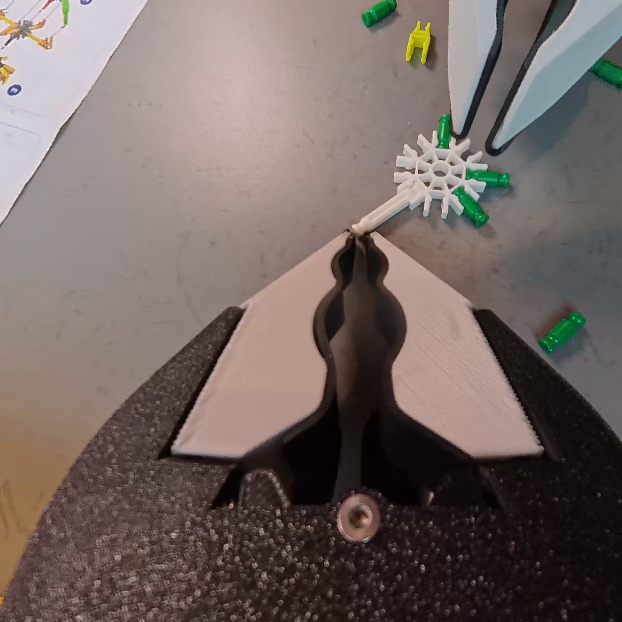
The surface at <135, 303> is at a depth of 17 cm.
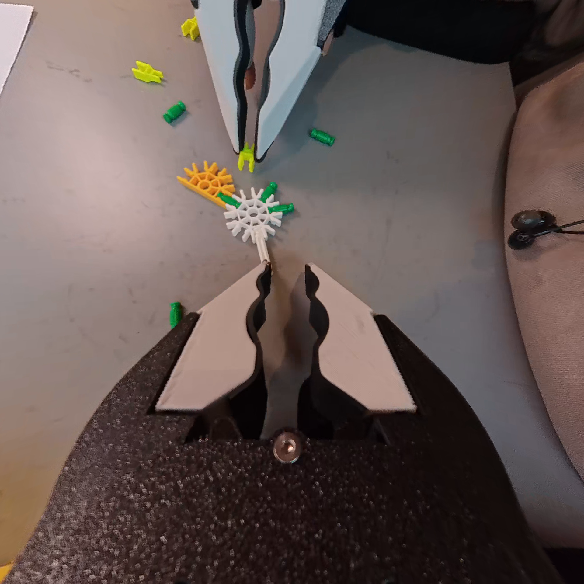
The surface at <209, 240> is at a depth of 16 cm.
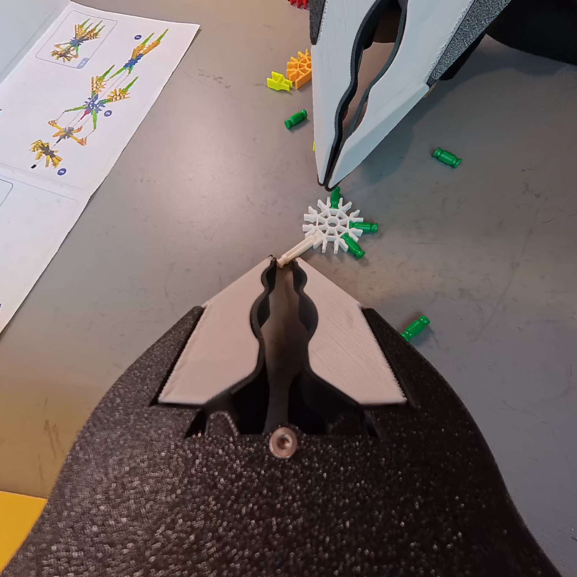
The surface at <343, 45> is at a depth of 12 cm.
